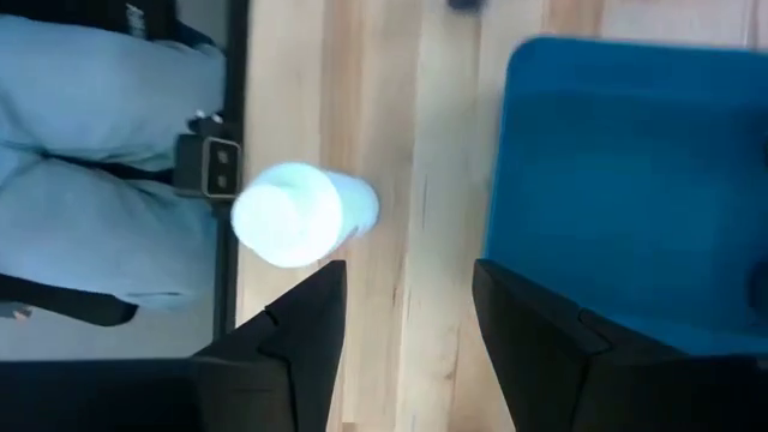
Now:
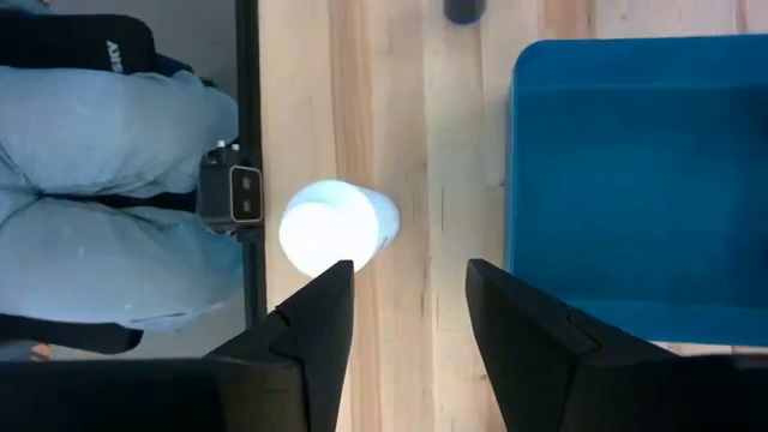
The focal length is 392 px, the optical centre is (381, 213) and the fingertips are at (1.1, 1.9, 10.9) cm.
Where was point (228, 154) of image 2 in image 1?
[207, 125]
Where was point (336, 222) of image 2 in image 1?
[295, 208]
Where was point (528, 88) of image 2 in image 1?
[521, 83]
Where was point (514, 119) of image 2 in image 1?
[503, 115]
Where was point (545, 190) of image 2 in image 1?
[530, 191]
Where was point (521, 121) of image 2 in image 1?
[510, 117]
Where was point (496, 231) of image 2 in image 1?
[476, 228]
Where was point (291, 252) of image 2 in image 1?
[245, 235]
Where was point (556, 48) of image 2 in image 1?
[554, 45]
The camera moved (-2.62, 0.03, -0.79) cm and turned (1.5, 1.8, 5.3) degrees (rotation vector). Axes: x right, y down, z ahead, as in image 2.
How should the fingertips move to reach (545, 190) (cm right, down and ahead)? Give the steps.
Same point in image 1: (530, 191)
Lens distortion: small
With the camera's turn undone = (530, 191) rotated by (-1.5, -1.8, -5.3) degrees = (514, 189)
Disparity in x = 514 − 545 = -31 px
Pixels from centre = 514 − 381 = 133 px
Depth = (focal length × move right − pixels from centre × move ahead) ÷ disparity = (392 × (-2.62) − 133 × (-0.79)) ÷ (-31) = (-1027.04 − (-105.07)) ÷ (-31) = -921.97 ÷ (-31) = 29.7 cm
Right of the camera = (x − centre x) × depth ÷ focal length = (545 − 381) × 29.7 ÷ 392 = 12.4 cm
Down from the camera = (y − centre y) × depth ÷ focal length = (190 − 213) × 29.7 ÷ 392 = -1.7 cm
Offset = (right, down, depth) − fingertips = (12.4, -1.7, 29.7) − (1.1, 1.9, 10.9) = (11.3, -3.6, 18.8) cm
Between the fingers? no
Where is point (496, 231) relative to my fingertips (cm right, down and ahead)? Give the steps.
Same point in image 1: (476, 228)
Lens distortion: small
With the camera's turn undone = (476, 228) rotated by (-1.5, -1.8, -5.3) degrees = (465, 230)
Disparity in x = 465 − 496 = -31 px
Pixels from centre = 465 − 381 = 84 px
Depth = (focal length × move right − pixels from centre × move ahead) ÷ disparity = (392 × (-2.62) − 84 × (-0.79)) ÷ (-31) = (-1027.04 − (-66.36)) ÷ (-31) = -960.68 ÷ (-31) = 31.0 cm
Right of the camera = (x − centre x) × depth ÷ focal length = (496 − 381) × 31.0 ÷ 392 = 9.1 cm
Down from the camera = (y − centre y) × depth ÷ focal length = (231 − 213) × 31.0 ÷ 392 = 1.4 cm
Offset = (right, down, depth) − fingertips = (9.1, 1.4, 31.0) − (1.1, 1.9, 10.9) = (8.0, -0.5, 20.1) cm
Between the fingers? no
